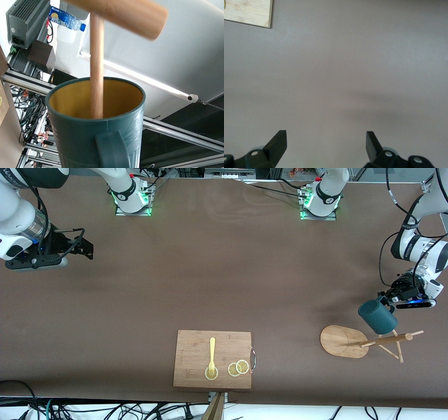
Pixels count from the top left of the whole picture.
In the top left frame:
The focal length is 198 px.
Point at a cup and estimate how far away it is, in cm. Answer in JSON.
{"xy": [95, 138], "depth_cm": 13.0}
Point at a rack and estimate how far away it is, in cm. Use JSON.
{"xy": [98, 62], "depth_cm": 14.3}
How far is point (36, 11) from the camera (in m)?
0.658
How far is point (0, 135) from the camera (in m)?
0.882
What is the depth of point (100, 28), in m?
0.134
